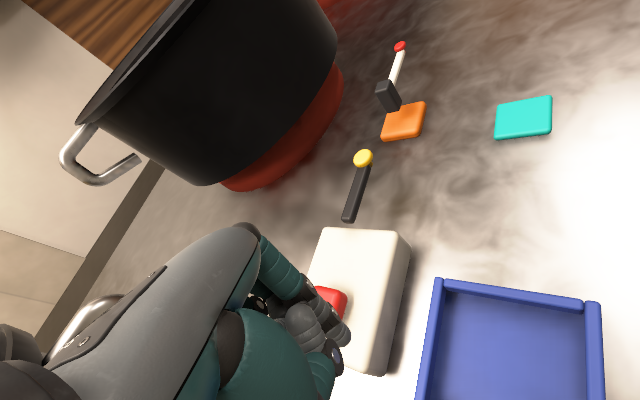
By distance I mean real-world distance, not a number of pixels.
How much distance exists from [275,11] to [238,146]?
0.755 feet

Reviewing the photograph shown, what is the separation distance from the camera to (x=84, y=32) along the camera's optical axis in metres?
1.131

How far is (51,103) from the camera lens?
1.058m

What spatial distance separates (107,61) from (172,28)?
108.8 centimetres

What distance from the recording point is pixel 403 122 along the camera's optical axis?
489 millimetres

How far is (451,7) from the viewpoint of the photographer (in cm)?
60.6

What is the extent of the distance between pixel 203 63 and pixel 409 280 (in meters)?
0.425

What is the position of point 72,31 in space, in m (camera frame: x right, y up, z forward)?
(-0.930, 0.633, 1.104)

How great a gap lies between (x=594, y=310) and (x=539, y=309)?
0.045 metres

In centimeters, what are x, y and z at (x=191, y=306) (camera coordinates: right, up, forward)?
(-3.7, -3.0, 8.4)

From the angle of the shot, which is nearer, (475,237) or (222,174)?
(475,237)

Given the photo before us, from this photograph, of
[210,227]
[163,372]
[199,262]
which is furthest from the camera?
[210,227]

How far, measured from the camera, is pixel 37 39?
3.388 ft

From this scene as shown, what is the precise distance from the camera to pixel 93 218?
1.147m

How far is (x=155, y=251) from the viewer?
2.775 ft

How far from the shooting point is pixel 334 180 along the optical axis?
1.796 ft

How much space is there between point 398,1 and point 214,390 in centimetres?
90.4

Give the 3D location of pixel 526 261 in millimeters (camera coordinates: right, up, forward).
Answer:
(216, -64, 307)

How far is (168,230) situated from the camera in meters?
0.867

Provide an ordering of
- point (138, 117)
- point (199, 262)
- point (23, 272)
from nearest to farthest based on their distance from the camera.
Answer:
point (199, 262), point (138, 117), point (23, 272)

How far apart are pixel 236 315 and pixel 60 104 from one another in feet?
4.600

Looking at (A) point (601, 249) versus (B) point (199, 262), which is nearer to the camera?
(B) point (199, 262)

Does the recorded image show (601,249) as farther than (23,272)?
No
